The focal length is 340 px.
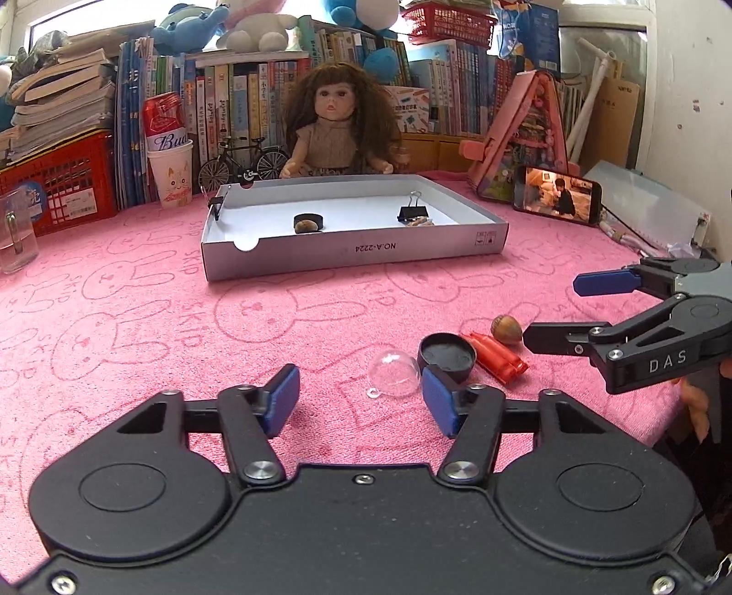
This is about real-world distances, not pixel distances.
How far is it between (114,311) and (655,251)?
26.17 inches

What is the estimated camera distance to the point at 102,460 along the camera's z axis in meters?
0.050

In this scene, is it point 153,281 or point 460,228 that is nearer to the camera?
point 153,281

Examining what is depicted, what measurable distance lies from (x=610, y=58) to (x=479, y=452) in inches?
39.90

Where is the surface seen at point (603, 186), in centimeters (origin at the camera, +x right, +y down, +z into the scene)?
(51.7, -22.0, 57.9)

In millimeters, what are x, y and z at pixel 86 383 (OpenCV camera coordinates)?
(-177, 60, 157)

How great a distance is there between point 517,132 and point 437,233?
0.330 m

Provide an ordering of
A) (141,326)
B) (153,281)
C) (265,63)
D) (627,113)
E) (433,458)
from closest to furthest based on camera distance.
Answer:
(433,458), (141,326), (153,281), (265,63), (627,113)

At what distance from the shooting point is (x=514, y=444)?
0.148 metres

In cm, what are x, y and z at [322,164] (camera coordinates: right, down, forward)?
(-6.9, -20.5, 53.5)

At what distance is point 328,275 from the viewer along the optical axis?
289mm

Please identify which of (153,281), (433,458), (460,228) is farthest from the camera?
(460,228)

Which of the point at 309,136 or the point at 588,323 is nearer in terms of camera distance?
the point at 588,323

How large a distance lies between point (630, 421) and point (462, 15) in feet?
2.717

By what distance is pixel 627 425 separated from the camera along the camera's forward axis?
148 millimetres

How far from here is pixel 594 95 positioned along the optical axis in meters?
0.618

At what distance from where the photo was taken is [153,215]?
44.1 centimetres

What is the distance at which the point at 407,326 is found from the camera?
0.232 metres

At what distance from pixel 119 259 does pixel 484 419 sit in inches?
15.03

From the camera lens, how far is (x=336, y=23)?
526mm

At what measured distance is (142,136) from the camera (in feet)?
1.437

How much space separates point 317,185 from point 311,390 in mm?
368

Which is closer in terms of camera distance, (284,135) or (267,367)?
(267,367)
